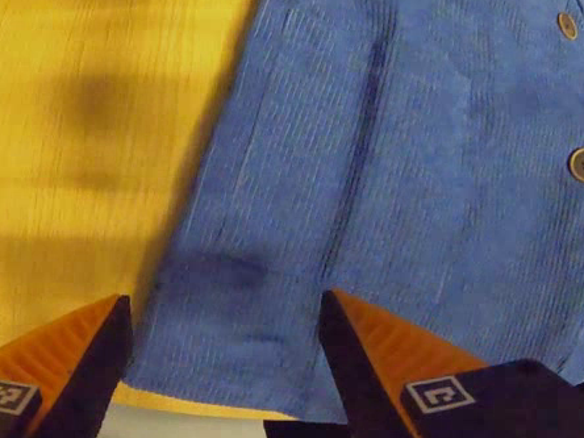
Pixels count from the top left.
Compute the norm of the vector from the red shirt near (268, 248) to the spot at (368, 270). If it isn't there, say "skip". skip
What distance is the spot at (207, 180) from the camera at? approx. 7.6 inches
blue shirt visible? yes
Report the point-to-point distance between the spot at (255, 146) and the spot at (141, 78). approx. 3.0 inches
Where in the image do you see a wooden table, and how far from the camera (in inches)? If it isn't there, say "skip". (11, 1), 7.2 inches
